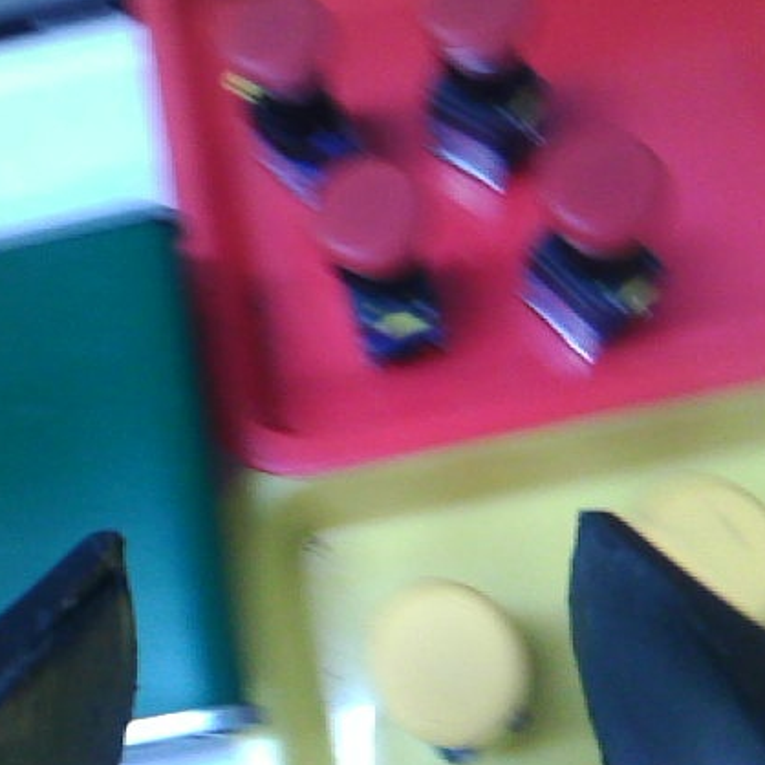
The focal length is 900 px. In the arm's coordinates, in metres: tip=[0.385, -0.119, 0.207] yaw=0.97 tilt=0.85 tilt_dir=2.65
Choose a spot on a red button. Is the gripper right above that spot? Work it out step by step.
Red button: at (368, 220)
Spot straight below the gripper: (424, 698)
Offset right in the image ≈ -0.009 m
Offset up in the image ≈ 0.133 m
Image right, in the arm's axes = (cos(yaw), sin(yaw)) = (cos(0.97), sin(0.97)) = (0.565, 0.825)
Image up, in the arm's axes = (-sin(yaw), cos(yaw)) = (-0.825, 0.565)
Move = offset right × image right + offset up × image up = -0.009 × (0.565, 0.825) + 0.133 × (-0.825, 0.565) = (-0.115, 0.068) m
Target = tip + move = (0.385, -0.119) + (-0.115, 0.068) = (0.270, -0.051) m
Distance to move = √((-0.115)² + 0.068²) = 0.134 m
Lined up (within 0.02 m)? 0.134 ≥ 0.02, so no
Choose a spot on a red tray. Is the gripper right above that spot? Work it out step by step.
Red tray: at (758, 53)
Spot straight below the gripper: (424, 698)
Offset right in the image ≈ 0.146 m
Offset up in the image ≈ 0.252 m
Image right, in the arm's axes = (cos(yaw), sin(yaw)) = (cos(0.97), sin(0.97)) = (0.565, 0.825)
Image up, in the arm's axes = (-sin(yaw), cos(yaw)) = (-0.825, 0.565)
Move = offset right × image right + offset up × image up = 0.146 × (0.565, 0.825) + 0.252 × (-0.825, 0.565) = (-0.125, 0.263) m
Target = tip + move = (0.385, -0.119) + (-0.125, 0.263) = (0.260, 0.144) m
Distance to move = √((-0.125)² + 0.263²) = 0.291 m
Lined up (within 0.02 m)? 0.291 ≥ 0.02, so no
